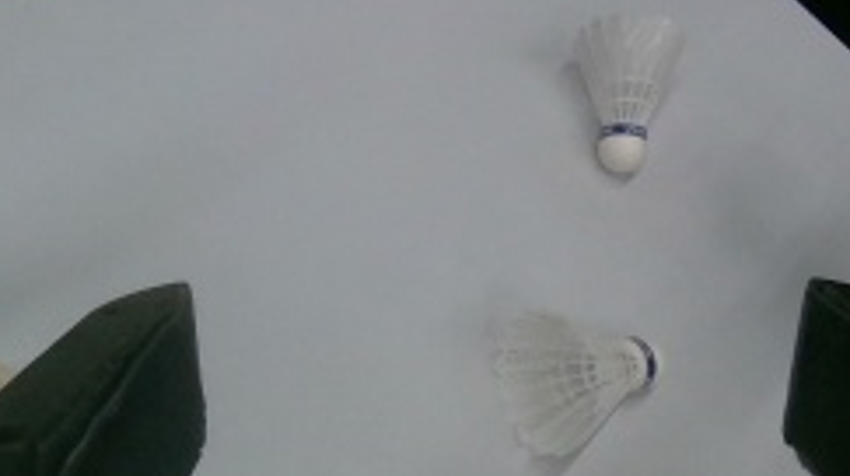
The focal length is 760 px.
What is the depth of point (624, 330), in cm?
39.0
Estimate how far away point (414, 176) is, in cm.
39.3
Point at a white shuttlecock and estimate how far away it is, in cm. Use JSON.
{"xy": [571, 369], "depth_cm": 37.0}
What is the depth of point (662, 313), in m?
0.400
